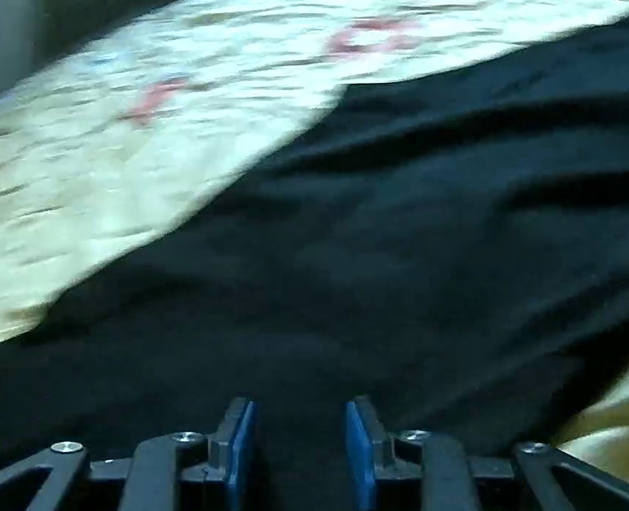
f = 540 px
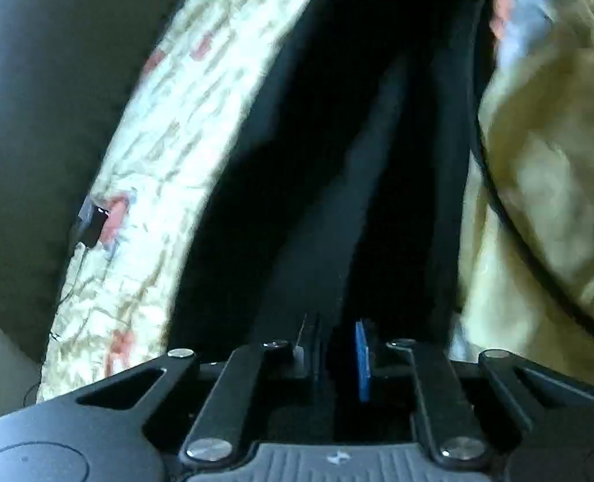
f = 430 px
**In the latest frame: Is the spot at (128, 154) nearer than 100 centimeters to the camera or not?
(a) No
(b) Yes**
(b)

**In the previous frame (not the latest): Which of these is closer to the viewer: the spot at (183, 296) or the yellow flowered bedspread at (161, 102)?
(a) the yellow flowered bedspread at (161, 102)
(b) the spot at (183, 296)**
(b)

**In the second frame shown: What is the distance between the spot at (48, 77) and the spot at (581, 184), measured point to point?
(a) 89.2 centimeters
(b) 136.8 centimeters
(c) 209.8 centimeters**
(b)

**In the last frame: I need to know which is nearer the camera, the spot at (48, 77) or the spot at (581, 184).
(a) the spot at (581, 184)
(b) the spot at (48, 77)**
(a)

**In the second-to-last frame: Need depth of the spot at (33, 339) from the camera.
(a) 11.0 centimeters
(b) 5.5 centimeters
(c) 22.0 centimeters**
(c)

